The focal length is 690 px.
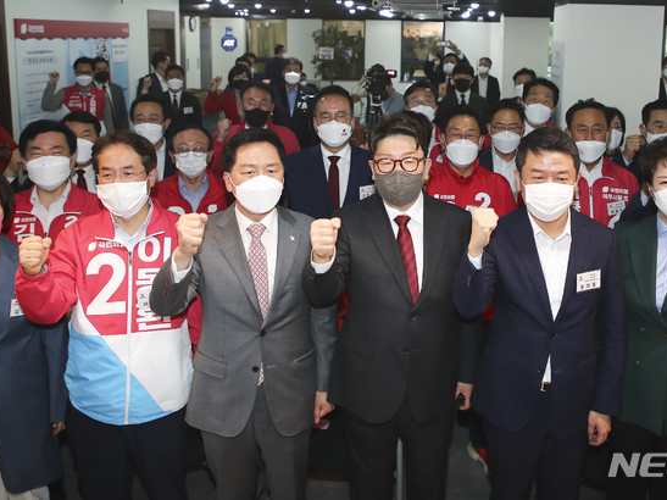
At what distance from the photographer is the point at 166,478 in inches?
104

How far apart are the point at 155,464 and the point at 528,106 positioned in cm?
409

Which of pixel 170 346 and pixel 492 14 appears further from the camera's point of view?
pixel 492 14

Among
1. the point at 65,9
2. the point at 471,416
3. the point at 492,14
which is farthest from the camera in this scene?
the point at 492,14

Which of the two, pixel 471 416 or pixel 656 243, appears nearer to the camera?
pixel 656 243

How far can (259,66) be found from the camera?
74.9ft

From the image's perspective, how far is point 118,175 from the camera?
8.81 feet

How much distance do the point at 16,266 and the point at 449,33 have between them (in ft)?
69.6

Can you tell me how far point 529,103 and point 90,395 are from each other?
13.8 ft

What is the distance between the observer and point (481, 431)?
3.65m

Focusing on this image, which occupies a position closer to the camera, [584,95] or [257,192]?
[257,192]

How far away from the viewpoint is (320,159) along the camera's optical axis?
399cm

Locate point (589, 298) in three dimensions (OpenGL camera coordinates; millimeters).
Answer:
(916, -172, -2437)

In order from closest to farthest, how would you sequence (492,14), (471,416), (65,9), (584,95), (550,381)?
1. (550,381)
2. (471,416)
3. (584,95)
4. (65,9)
5. (492,14)

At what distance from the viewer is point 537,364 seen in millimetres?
2455

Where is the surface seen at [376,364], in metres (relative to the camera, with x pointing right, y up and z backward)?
(0.16, -0.42, -2.54)

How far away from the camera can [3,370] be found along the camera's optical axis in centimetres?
269

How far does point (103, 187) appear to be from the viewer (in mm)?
2601

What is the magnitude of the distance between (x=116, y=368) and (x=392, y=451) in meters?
1.08

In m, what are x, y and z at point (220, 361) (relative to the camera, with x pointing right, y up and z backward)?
(-0.40, -0.40, -2.47)

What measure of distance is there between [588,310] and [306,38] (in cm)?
2185

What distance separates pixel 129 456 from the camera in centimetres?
272

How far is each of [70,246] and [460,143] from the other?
2.13 m
